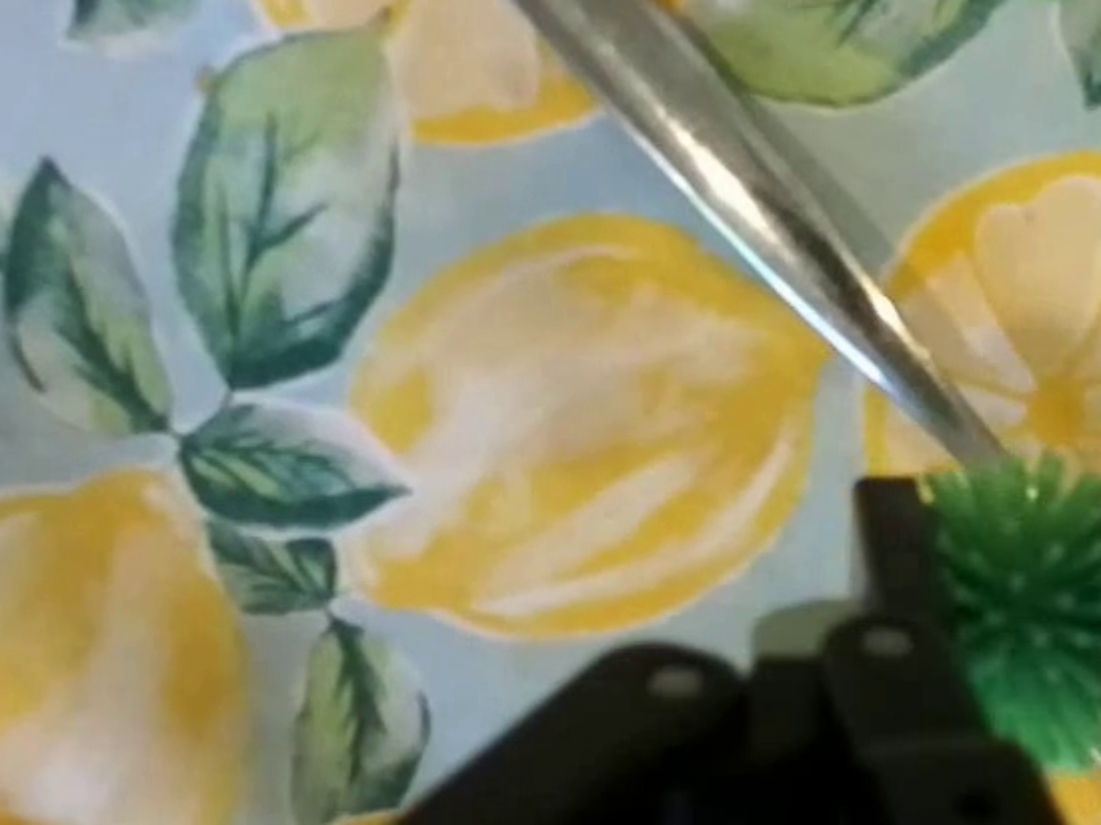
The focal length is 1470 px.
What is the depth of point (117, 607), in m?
0.234
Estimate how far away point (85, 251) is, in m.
0.228
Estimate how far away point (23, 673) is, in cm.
22.7
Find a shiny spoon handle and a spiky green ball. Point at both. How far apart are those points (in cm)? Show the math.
Shiny spoon handle: at (639, 61), depth ≈ 21.6 cm
Spiky green ball: at (1029, 515), depth ≈ 16.3 cm
Difference in the image plane ≈ 7.9 cm
Depth difference = 21.6 - 16.3 = 5.3 cm
Straight-line distance = √(difference in the image plane² + depth difference²) = √(7.9² + 5.3²) = 9.5 cm
